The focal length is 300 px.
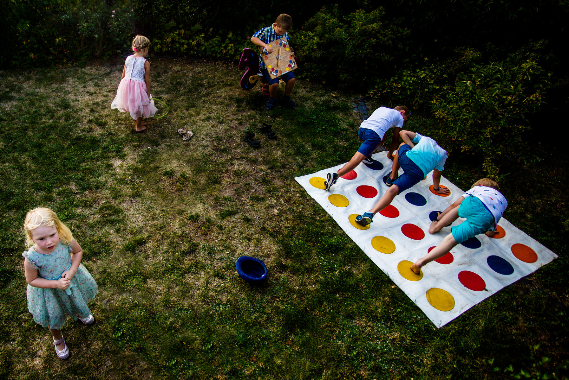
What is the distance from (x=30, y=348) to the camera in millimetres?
2381

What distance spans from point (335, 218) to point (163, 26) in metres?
6.04

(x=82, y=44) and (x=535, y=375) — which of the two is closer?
(x=535, y=375)

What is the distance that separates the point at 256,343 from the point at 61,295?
1546mm

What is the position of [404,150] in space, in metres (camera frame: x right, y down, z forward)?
(1.49, -0.49, 3.67)

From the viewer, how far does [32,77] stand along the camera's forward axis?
5.60 metres

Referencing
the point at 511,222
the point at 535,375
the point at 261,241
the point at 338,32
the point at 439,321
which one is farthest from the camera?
the point at 338,32

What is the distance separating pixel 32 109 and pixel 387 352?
6134mm

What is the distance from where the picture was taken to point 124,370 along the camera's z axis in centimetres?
229

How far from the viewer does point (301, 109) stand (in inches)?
221

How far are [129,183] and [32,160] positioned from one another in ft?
4.60

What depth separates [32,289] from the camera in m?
2.14

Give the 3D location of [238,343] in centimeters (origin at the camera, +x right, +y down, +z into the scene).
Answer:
(-39, 130, 252)

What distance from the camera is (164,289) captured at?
9.27 ft

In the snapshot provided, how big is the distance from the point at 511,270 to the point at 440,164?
1411 mm

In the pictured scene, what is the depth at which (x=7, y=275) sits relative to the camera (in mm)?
2768

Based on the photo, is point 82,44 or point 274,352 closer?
point 274,352

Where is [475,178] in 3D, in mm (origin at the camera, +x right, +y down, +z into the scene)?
(2989, -174, 4633)

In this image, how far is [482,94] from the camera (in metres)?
4.43

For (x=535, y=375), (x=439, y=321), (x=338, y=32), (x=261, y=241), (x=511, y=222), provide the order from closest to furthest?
(x=535, y=375) → (x=439, y=321) → (x=261, y=241) → (x=511, y=222) → (x=338, y=32)

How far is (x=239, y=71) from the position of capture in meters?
6.59

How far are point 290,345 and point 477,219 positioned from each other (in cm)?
216

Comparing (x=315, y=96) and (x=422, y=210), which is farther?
(x=315, y=96)
